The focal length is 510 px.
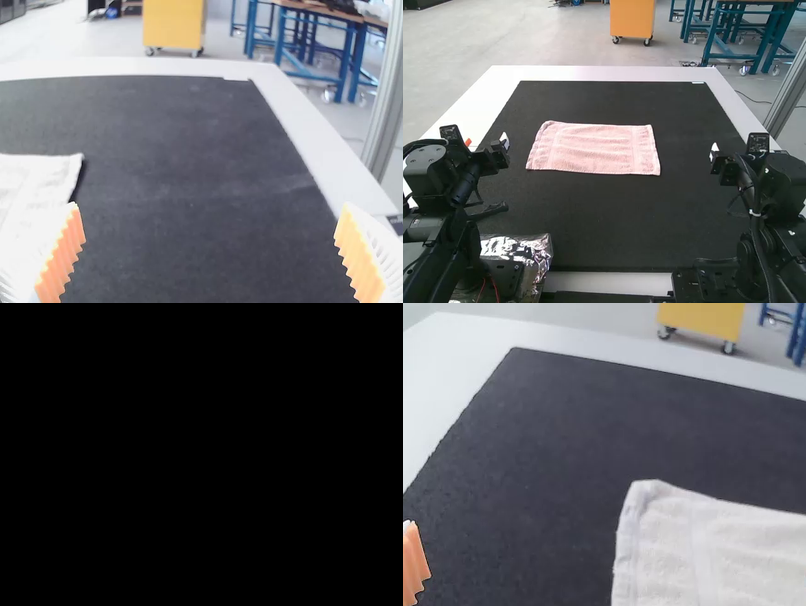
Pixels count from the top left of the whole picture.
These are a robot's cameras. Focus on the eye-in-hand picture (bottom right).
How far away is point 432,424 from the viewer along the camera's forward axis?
0.580 meters

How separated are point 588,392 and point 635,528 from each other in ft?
1.049

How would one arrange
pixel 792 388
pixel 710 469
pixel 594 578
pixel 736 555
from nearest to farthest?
pixel 594 578, pixel 736 555, pixel 710 469, pixel 792 388

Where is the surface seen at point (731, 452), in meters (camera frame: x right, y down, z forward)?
(0.160, -0.002, 0.626)

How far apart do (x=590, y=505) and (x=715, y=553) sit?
0.413ft

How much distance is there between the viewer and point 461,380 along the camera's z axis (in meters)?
0.712

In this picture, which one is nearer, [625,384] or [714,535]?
[714,535]

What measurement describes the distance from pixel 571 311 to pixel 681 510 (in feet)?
13.585

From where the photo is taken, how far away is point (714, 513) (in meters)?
0.499

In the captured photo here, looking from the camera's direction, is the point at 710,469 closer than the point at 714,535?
No

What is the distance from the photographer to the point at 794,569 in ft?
1.419

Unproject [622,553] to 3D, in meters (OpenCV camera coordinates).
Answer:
(0.015, 0.084, 0.425)

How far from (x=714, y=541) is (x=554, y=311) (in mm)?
4113

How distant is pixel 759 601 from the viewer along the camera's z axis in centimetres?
39.0

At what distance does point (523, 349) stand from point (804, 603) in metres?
0.650

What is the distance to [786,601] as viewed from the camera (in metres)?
0.393

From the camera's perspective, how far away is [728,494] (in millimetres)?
537

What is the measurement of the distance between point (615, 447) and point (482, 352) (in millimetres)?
373

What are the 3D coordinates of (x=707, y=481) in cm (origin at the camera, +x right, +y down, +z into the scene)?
(11.4, 3.0, 55.6)

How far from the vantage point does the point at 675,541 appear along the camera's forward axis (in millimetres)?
449

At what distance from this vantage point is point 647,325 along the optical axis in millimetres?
4367

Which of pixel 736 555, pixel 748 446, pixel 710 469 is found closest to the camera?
pixel 736 555

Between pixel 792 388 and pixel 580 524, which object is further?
pixel 792 388
